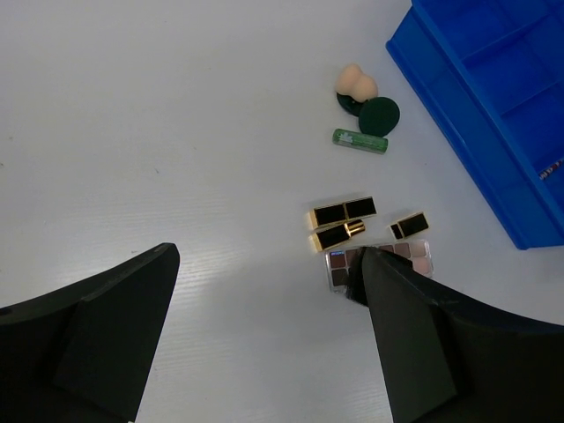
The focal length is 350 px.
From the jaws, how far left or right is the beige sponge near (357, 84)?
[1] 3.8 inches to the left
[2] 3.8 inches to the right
2
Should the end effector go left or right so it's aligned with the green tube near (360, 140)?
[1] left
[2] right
2
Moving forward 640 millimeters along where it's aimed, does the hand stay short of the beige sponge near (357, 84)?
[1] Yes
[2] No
2
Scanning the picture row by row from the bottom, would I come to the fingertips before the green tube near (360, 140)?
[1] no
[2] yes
2
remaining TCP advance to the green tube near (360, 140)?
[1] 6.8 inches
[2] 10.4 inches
2
